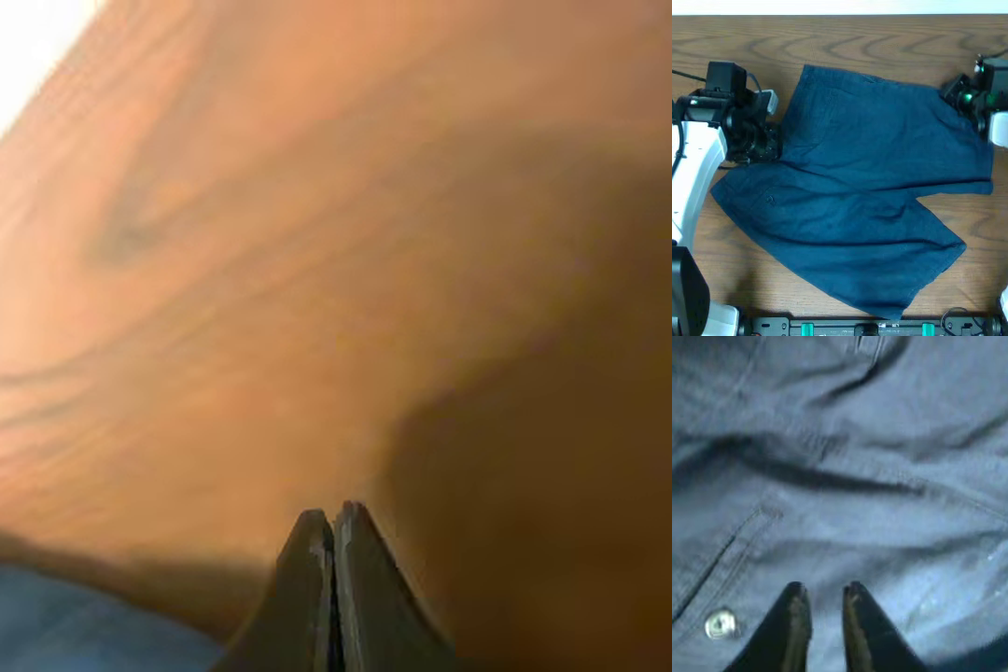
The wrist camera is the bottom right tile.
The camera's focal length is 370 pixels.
Operator: I'm about to grab the button at [721, 623]. How wide is it (m)?
Robot: 0.019 m
Operator: Compute the depth of the button at [721, 623] in camera coordinates. I need it in m.
Robot: 0.222 m
